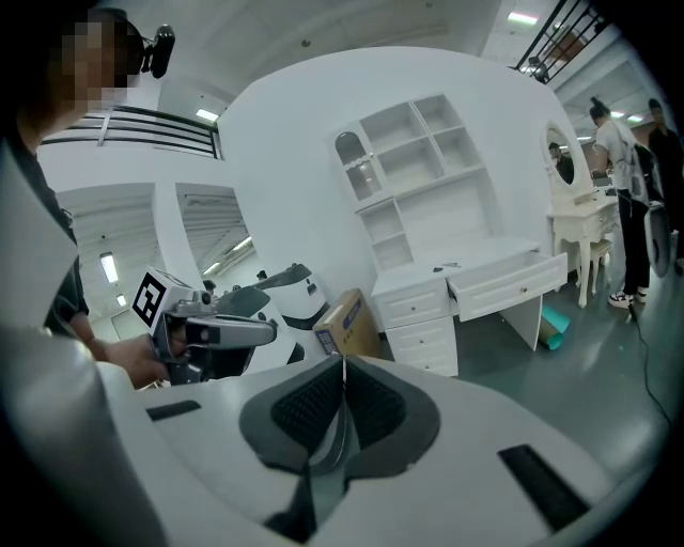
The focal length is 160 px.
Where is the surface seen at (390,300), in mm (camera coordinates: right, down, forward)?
(261, 143, 867)

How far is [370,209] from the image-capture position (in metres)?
1.134

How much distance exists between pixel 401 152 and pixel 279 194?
1257 mm

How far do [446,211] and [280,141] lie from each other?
178.6 cm

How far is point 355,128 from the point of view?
0.936 meters

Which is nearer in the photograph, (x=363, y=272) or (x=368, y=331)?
(x=368, y=331)

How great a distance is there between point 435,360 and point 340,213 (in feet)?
4.538

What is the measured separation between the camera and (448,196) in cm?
109.1

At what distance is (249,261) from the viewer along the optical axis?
3.821m

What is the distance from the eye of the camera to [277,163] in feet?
4.828

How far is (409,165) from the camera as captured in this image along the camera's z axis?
1115mm

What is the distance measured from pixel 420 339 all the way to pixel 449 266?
454 millimetres

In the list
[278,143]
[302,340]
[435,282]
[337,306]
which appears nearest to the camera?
[435,282]

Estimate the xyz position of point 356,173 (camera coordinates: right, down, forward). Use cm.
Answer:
(9.3, -72.8, 104.7)

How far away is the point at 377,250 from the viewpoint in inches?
51.93

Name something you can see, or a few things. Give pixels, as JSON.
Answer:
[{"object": "drawer", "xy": [514, 283]}]

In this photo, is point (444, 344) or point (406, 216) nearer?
point (444, 344)

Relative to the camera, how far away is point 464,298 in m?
0.568
